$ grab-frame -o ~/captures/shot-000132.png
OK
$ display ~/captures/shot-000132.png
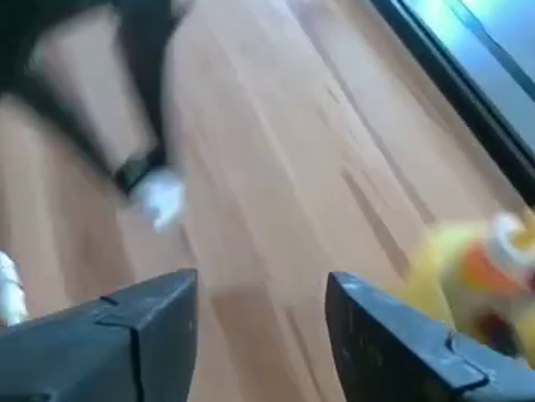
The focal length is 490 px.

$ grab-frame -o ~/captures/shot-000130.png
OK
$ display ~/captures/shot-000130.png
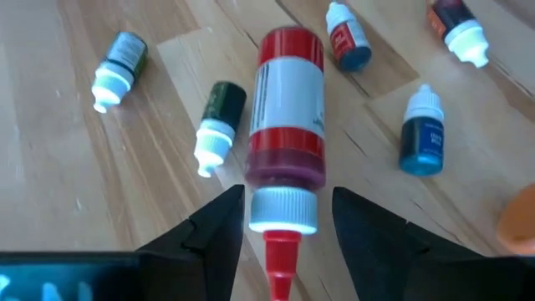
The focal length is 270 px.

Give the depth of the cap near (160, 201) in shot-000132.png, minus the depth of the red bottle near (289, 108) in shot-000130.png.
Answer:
12.5 centimeters
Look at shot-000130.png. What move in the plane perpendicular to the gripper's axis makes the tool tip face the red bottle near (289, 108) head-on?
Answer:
left 0.3 centimeters, up 3.6 centimeters
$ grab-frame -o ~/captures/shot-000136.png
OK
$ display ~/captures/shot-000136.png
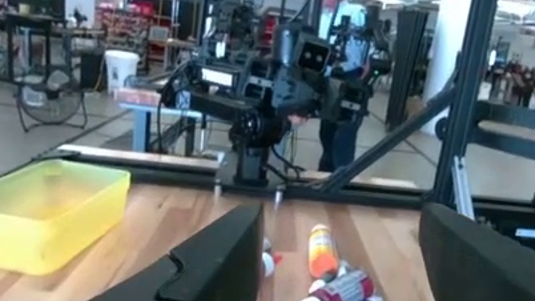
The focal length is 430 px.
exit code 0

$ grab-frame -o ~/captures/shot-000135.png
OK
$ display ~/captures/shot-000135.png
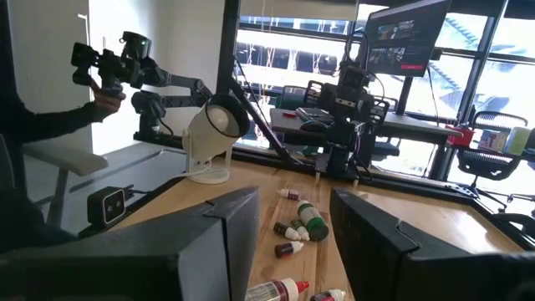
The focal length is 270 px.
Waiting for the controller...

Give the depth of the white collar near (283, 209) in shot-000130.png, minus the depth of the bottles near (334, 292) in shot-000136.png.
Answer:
-35.6 centimeters
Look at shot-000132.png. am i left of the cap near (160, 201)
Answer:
no
